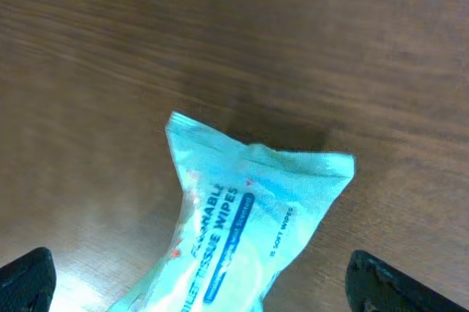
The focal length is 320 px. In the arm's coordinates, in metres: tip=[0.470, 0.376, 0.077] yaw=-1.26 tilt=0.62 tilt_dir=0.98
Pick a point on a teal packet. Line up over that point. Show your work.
Teal packet: pixel (262, 192)
Going straight down, the gripper lands at: (238, 237)
Gap right in the picture ≈ 0.009 m
Gap up in the picture ≈ 0.018 m
Picture right, in the arm's axes = (cos(yaw), sin(yaw)) = (cos(-1.26), sin(-1.26)) = (0.306, -0.952)
Picture up, in the arm's axes = (-sin(yaw), cos(yaw)) = (0.952, 0.306)
Move = gap right · picture right + gap up · picture up = 0.009 · (0.306, -0.952) + 0.018 · (0.952, 0.306) = (0.020, -0.003) m
Goal = tip + move = (0.470, 0.376) + (0.020, -0.003) = (0.490, 0.373) m
Distance to move = √(0.020² + (-0.003)²) = 0.02022 m
Lined up before the move (within 0.02 m)? 0.02022 ≥ 0.02, so no
